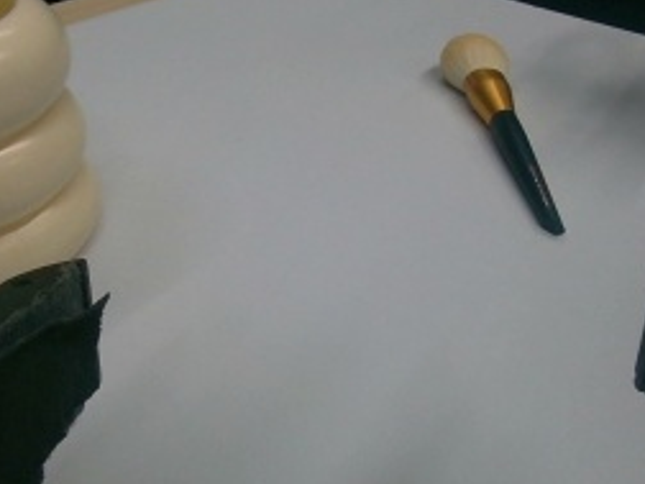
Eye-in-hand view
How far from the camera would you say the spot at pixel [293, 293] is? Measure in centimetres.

23.0cm

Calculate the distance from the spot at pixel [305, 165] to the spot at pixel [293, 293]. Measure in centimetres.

9.6cm

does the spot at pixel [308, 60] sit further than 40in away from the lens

Nope

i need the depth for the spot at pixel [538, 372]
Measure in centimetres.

21.4cm

